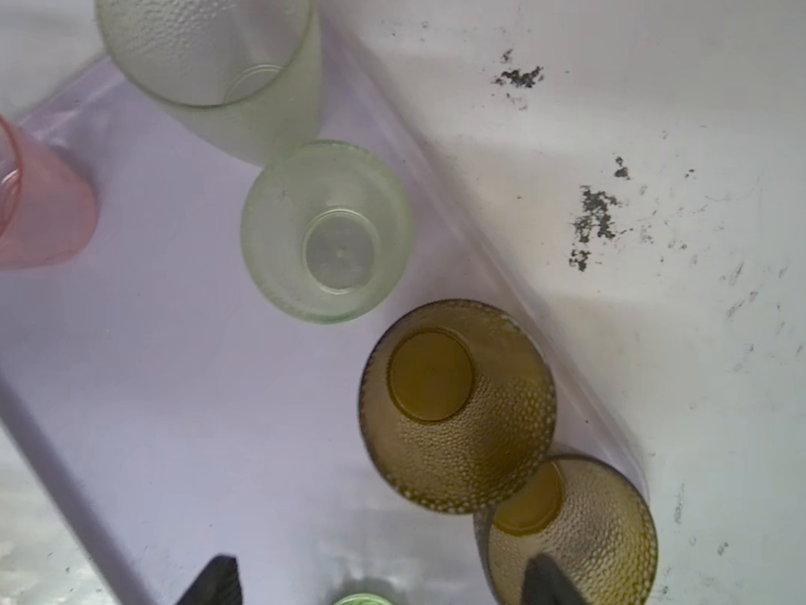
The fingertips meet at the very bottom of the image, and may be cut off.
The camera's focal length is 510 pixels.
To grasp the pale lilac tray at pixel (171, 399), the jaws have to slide left.
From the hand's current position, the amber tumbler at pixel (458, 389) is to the right.
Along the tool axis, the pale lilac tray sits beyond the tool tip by 17 centimeters.
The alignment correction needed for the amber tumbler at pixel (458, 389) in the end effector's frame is 5 centimeters right and 9 centimeters down.
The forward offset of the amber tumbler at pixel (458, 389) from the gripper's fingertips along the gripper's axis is 17 centimeters.
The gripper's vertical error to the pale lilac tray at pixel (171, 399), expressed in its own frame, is 10 centimeters down.
